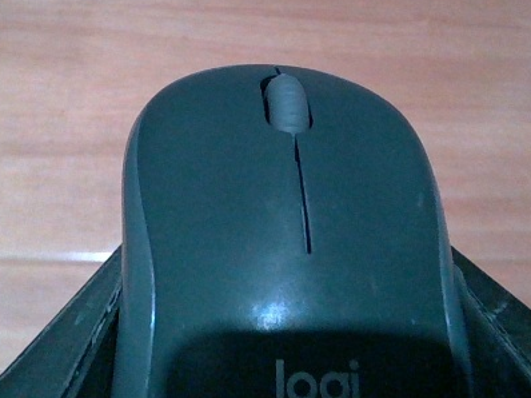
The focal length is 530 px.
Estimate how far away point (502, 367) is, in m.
0.071
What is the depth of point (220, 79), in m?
0.101
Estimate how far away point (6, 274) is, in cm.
18.9
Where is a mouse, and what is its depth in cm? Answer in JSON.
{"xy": [291, 319], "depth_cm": 7.0}
